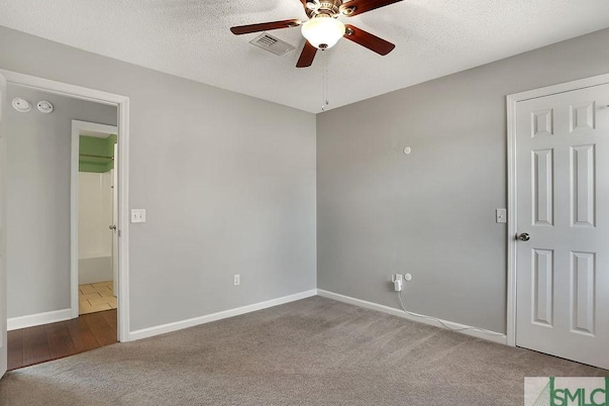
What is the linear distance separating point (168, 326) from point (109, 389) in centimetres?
98

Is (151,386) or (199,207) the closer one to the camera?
(151,386)

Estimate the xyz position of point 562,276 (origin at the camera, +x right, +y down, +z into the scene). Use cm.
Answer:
(198, 56, 246)

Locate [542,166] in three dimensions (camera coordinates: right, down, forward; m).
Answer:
(1.90, -0.29, 2.56)

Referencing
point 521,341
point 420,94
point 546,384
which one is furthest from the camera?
point 420,94

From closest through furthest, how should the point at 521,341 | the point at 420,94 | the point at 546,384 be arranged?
1. the point at 546,384
2. the point at 521,341
3. the point at 420,94

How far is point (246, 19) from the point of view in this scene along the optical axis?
2259 millimetres

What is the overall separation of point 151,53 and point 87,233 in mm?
3854

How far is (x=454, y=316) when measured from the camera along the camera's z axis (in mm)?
3063

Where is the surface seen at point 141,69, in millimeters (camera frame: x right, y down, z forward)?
(-1457, -1201, 2982)

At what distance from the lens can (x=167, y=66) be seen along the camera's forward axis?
117 inches

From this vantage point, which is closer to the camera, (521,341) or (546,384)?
(546,384)

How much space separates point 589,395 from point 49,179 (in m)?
4.87

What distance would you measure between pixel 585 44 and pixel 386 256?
2446mm

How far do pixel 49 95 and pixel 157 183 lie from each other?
1593 millimetres

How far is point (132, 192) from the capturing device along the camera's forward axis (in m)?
2.92

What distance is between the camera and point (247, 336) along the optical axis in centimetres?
297

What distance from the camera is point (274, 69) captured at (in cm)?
301

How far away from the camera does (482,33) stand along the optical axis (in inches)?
93.3

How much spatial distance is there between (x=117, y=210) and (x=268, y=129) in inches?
72.4

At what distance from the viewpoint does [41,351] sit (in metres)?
2.68

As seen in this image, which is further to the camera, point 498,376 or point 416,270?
point 416,270

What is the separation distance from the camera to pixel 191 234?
129 inches
